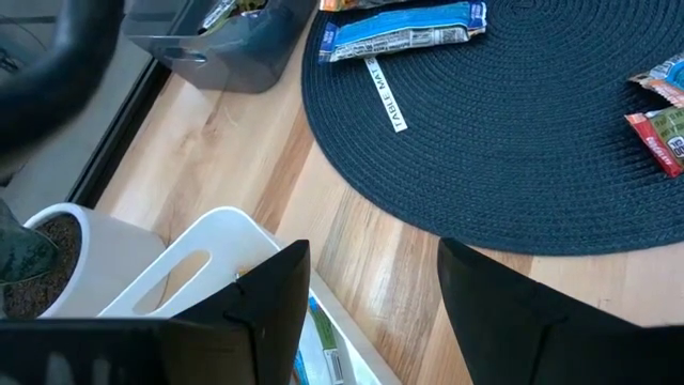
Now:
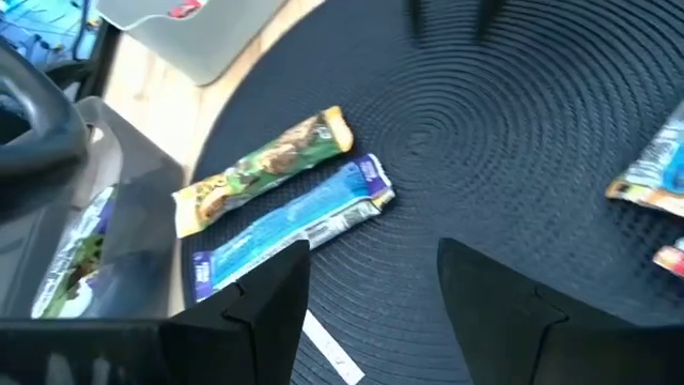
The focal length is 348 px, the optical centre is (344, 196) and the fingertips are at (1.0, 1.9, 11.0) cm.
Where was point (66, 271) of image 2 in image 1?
[231, 5]
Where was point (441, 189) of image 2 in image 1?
[520, 43]
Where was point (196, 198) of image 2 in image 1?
out of view
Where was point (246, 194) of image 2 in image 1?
[376, 1]
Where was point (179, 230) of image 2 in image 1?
[321, 5]
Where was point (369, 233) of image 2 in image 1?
[453, 53]
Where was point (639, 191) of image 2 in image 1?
[648, 80]
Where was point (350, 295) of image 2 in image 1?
[419, 85]
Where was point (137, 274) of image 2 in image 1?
[282, 24]
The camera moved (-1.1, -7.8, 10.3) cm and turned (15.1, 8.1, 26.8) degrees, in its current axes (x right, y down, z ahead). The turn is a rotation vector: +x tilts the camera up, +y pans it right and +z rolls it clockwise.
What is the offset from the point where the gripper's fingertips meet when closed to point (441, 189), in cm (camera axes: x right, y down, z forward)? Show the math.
Match in image 1: (520, 43)
Lens distortion: small
With the camera's turn undone = (520, 43) rotated by (-15.1, -8.1, -26.8) degrees = (395, 102)
Disparity in y = 102 - 189 = -87 px
Pixels from centre = 102 - 196 = -94 px
Depth = (focal length * move down - pixels from centre * move ahead) / disparity = (348 * (-7.8) - (-94) * 10.3) / (-87) = (-2714.4 - (-968.2)) / (-87) = -1746.2 / (-87) = 20.1 cm
Right of the camera = (x - centre x) * depth / focal length = (441 - 344) * 20.1 / 348 = 5.6 cm
Down from the camera = (y - centre y) * depth / focal length = (189 - 196) * 20.1 / 348 = -0.4 cm
From the fingertips = (right, down, depth) - fingertips = (5.6, -0.4, 20.1) - (1.0, 1.9, 11.0) = (4.6, -2.3, 9.1) cm
Is that point where the fingertips would close? no
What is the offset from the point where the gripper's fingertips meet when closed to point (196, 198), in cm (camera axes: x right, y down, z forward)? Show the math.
Match in image 1: out of view, so can't triangulate
Depth by eye ~ 24.6 cm
Right of the camera = (x - centre x) * depth / focal length = (196 - 344) * 24.6 / 348 = -10.5 cm
Down from the camera = (y - centre y) * depth / focal length = (198 - 196) * 24.6 / 348 = 0.1 cm
From the fingertips = (right, down, depth) - fingertips = (-10.5, 0.1, 24.6) - (1.0, 1.9, 11.0) = (-11.5, -1.8, 13.6) cm
Is that point where the fingertips would close? no
